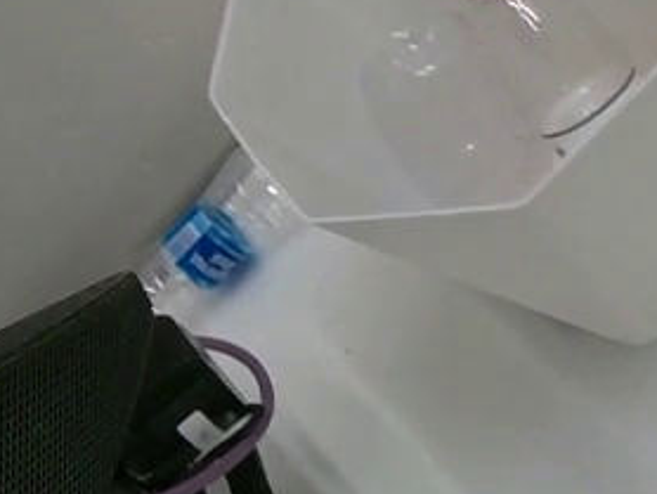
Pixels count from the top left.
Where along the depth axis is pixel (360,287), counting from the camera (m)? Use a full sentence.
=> Along the camera's viewing axis, pixel (360,287) is 0.677 meters out.
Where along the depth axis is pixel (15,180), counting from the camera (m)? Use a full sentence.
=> Along the camera's viewing axis, pixel (15,180) is 0.747 meters out.
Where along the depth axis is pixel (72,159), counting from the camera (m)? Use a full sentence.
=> Along the camera's viewing axis, pixel (72,159) is 0.764 meters out.
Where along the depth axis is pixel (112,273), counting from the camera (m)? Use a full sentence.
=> Along the camera's viewing axis, pixel (112,273) is 0.862 meters out.
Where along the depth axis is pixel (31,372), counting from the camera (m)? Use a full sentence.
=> Along the camera's viewing axis, pixel (31,372) is 0.117 meters out.
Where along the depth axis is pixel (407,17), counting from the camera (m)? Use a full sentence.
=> Along the camera's viewing axis, pixel (407,17) is 0.480 meters out.
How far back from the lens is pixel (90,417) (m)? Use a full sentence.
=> Measured from the camera, pixel (90,417) is 0.135 meters away.
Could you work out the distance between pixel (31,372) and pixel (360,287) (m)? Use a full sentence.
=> The estimated distance from pixel (360,287) to pixel (31,372) is 0.563 meters.
